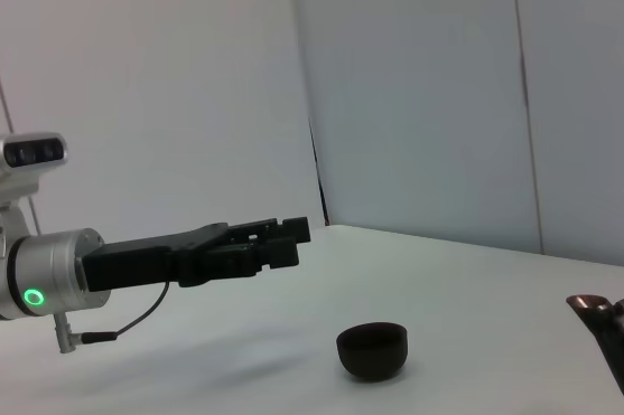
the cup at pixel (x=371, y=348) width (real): 0.048 m
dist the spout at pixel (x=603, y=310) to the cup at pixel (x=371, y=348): 0.197 m
